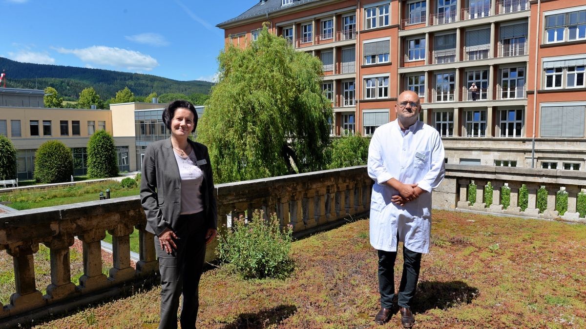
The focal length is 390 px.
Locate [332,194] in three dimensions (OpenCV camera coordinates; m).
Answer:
(0.70, 0.53, 7.02)

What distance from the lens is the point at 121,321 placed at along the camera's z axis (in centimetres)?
349

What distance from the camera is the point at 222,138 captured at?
1402 cm

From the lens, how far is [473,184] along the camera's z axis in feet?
26.5

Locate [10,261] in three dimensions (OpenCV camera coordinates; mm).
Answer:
(-5773, 1992, 8031)

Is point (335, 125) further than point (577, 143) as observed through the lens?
Yes

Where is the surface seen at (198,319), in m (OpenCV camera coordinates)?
(-0.85, 1.39, 3.54)

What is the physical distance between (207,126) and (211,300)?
36.2ft

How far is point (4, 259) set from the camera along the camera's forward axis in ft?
26.8

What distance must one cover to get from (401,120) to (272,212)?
279 centimetres

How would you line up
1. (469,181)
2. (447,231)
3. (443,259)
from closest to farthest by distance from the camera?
(443,259)
(447,231)
(469,181)

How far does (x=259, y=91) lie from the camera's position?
13.9 meters

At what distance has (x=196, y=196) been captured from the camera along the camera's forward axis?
10.1ft

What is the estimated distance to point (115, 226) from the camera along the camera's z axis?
13.2 ft

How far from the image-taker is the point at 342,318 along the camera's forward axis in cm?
357

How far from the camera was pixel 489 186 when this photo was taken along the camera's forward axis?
8352 mm

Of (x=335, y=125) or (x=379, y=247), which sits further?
(x=335, y=125)

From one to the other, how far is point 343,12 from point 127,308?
133ft

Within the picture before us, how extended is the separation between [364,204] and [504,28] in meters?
31.8

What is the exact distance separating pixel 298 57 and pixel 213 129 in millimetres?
6065

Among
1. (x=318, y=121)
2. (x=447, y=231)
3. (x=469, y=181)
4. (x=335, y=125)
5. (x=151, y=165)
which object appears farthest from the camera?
(x=335, y=125)

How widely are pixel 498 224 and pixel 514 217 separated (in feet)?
2.51

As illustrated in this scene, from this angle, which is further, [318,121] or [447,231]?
[318,121]
